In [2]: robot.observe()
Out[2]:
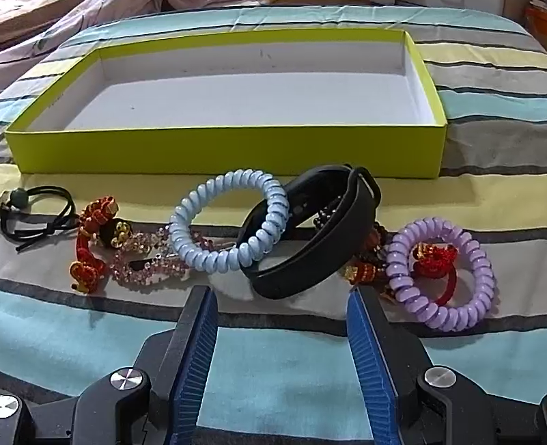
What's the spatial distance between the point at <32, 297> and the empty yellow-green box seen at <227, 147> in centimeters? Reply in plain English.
The point at <32, 297> and the empty yellow-green box seen at <227, 147> sit about 13.0 cm from each other.
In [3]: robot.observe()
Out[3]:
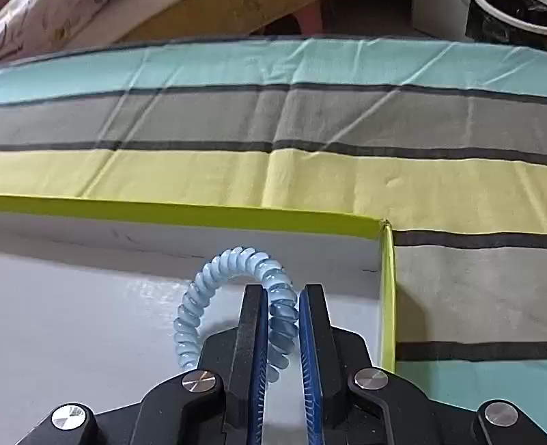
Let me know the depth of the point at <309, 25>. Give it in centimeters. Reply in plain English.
In camera coordinates, the point at <309, 25> has a depth of 103.8 cm.
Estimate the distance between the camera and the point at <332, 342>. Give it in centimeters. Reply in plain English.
The scene depth at the point at <332, 342> is 8.9 cm.
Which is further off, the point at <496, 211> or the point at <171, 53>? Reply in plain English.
Of the point at <496, 211> and the point at <171, 53>, the more distant from the viewpoint is the point at <171, 53>.
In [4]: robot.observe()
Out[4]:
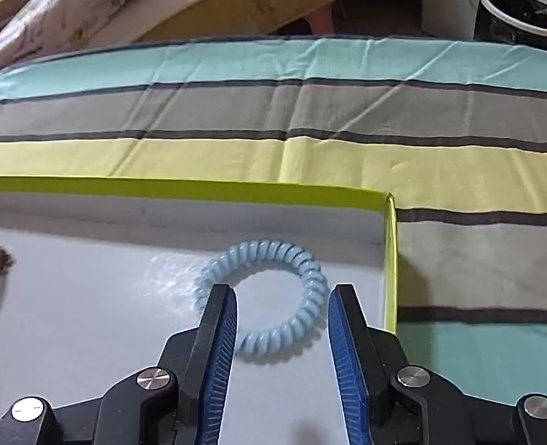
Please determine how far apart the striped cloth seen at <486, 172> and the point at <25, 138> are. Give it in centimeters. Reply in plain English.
The striped cloth seen at <486, 172> and the point at <25, 138> are 32.9 cm apart.
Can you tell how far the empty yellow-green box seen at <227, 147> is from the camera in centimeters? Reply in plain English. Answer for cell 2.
Looking through the camera, the empty yellow-green box seen at <227, 147> is about 22.3 cm away.
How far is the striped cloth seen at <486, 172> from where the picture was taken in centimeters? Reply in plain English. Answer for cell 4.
The depth of the striped cloth seen at <486, 172> is 20.1 cm.
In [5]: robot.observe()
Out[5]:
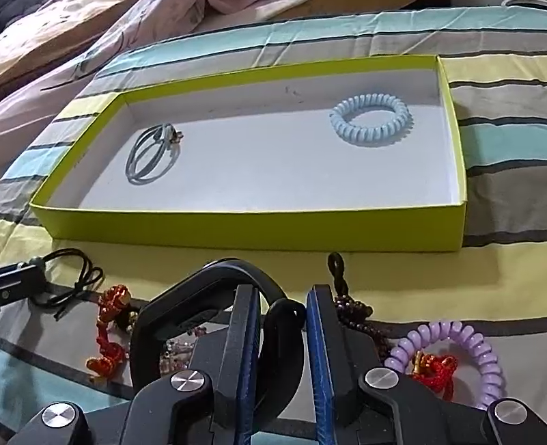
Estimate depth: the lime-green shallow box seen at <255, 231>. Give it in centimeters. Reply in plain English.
The distance from the camera to the lime-green shallow box seen at <255, 231> is 21.6 cm.
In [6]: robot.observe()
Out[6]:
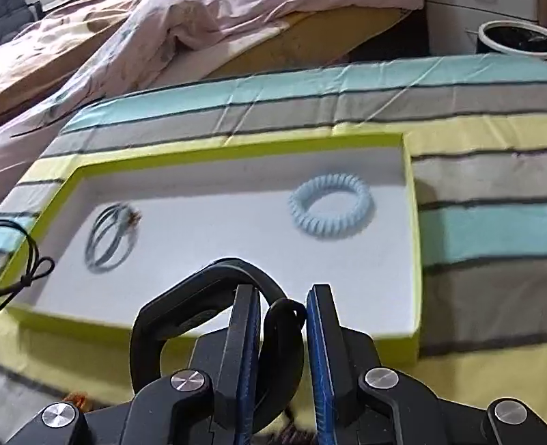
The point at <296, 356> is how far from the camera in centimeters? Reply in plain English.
The point at <296, 356> appears at a camera distance of 11.7 cm.
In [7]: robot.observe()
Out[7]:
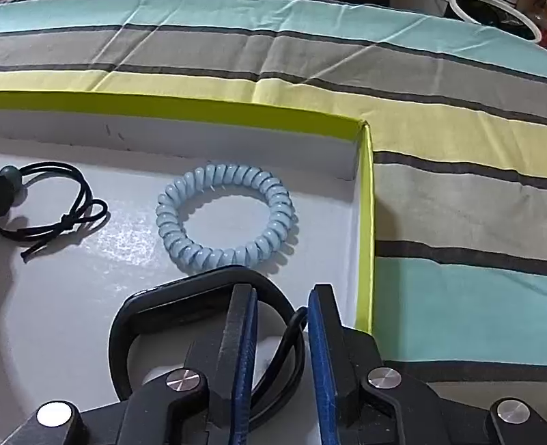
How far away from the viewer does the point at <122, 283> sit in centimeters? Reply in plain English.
The distance from the camera to the point at <122, 283> is 15.4 cm.
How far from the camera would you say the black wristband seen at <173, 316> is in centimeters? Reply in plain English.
In this image, the depth of the black wristband seen at <173, 316> is roughly 13.6 cm.
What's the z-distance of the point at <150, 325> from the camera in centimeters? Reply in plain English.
Along the camera's viewing axis, the point at <150, 325> is 13.5 cm out.
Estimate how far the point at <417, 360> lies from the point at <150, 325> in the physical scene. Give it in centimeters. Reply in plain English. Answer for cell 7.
From the point at <150, 325> to the point at <417, 360> it is 9.3 cm.
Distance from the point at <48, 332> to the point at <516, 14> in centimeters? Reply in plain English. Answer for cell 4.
The segment joining the point at <516, 14> and the point at <48, 332> has a length of 109.9 cm.
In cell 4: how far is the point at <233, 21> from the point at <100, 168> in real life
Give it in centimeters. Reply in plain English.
The point at <100, 168> and the point at <233, 21> sit about 66.8 cm from each other.
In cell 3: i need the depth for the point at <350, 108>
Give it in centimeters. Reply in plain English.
The point at <350, 108> sits 23.0 cm from the camera.
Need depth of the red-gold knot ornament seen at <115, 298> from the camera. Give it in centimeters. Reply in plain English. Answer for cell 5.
The red-gold knot ornament seen at <115, 298> is at a depth of 20.5 cm.
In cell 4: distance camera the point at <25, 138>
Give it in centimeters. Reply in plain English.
Looking through the camera, the point at <25, 138> is about 29.1 cm away.
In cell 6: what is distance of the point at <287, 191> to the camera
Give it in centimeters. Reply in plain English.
The point at <287, 191> lies at roughly 30.3 cm from the camera.
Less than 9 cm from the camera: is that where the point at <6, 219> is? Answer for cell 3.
nope
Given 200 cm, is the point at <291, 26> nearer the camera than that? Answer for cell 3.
yep
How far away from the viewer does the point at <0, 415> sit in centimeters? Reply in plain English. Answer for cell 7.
The z-distance from the camera to the point at <0, 415> is 12.0 cm.
